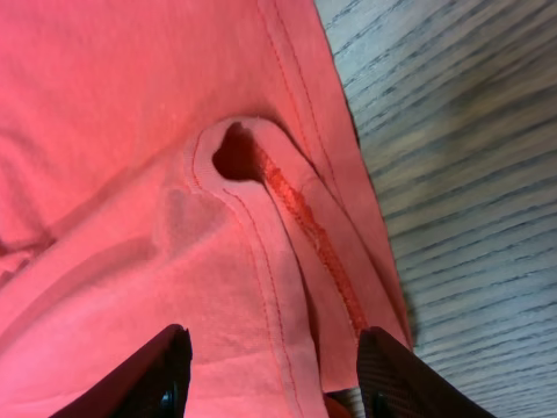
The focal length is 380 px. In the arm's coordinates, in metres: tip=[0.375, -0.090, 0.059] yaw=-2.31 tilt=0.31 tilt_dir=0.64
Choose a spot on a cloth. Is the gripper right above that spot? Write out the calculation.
Cloth: pixel (92, 238)
Going straight down, the gripper lands at: (320, 240)
Offset right in the picture ≈ -0.121 m
Offset up in the picture ≈ -0.020 m
Picture right, in the arm's axes = (cos(yaw), sin(yaw)) = (cos(-2.31), sin(-2.31)) = (-0.674, -0.739)
Picture up, in the arm's axes = (-sin(yaw), cos(yaw)) = (0.739, -0.674)
Move = offset right · picture right + offset up · picture up = -0.121 · (-0.674, -0.739) + (-0.020) · (0.739, -0.674) = (0.067, 0.103) m
Goal = tip + move = (0.375, -0.090) + (0.067, 0.103) = (0.442, 0.013) m
Distance to move = √(0.067² + 0.103²) = 0.123 m
Lined up (within 0.02 m)? 0.123 ≥ 0.02, so no
